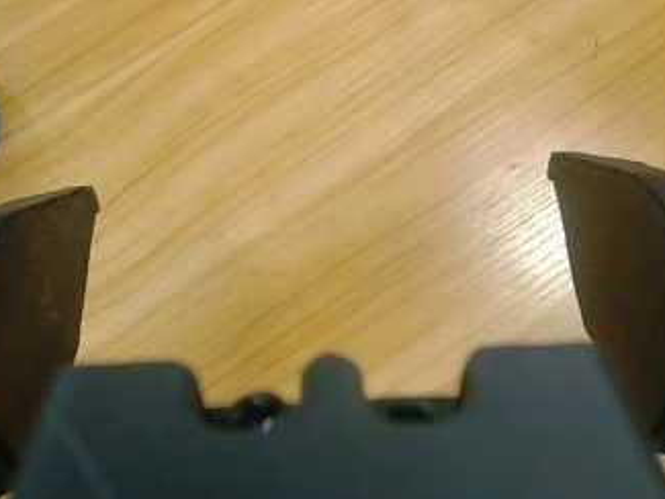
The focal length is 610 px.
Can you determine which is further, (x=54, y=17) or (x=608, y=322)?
(x=54, y=17)

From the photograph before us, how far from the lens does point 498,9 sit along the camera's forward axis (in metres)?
0.264

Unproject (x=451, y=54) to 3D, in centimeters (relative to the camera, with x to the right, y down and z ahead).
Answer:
(5.1, -8.5, 26.2)

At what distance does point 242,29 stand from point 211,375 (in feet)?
0.482

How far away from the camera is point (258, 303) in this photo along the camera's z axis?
25.0 centimetres

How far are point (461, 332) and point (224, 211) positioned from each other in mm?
110

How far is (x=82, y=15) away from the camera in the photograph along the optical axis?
0.256 metres

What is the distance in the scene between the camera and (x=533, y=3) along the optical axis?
0.265m

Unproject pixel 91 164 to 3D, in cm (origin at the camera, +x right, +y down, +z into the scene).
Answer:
(-10.1, -3.6, 25.1)

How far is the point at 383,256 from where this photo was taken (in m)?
0.254

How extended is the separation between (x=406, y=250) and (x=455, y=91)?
0.072m

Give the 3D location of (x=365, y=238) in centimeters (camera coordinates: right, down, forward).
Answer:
(1.4, -0.5, 25.4)

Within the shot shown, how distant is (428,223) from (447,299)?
32mm

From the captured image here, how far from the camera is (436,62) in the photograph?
0.857ft

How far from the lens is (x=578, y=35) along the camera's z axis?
0.265 meters

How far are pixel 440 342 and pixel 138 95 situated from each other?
6.46 inches

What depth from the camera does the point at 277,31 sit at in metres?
0.259

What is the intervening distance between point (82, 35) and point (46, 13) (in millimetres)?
19

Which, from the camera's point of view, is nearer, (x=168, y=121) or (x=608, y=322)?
(x=608, y=322)

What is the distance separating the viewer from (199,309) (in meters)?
0.249
